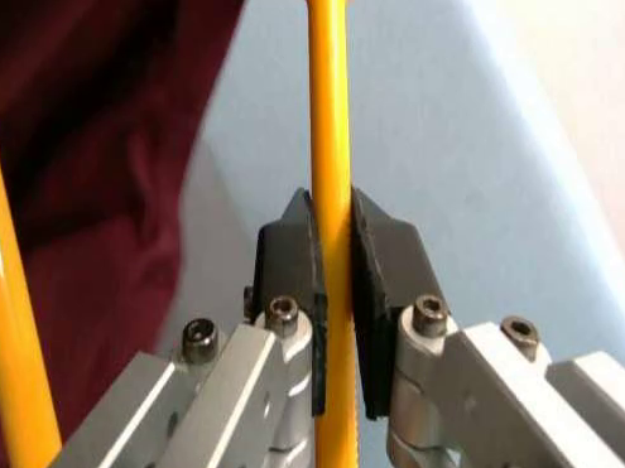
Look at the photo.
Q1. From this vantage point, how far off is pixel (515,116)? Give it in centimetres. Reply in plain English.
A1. 45.3 cm.

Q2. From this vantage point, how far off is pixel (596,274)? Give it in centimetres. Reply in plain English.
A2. 44.8 cm.

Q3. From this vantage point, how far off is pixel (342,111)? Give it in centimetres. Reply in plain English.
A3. 12.2 cm.

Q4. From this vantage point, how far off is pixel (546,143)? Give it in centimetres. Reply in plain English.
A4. 45.4 cm.

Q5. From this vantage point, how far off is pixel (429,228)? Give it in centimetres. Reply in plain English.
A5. 48.1 cm.

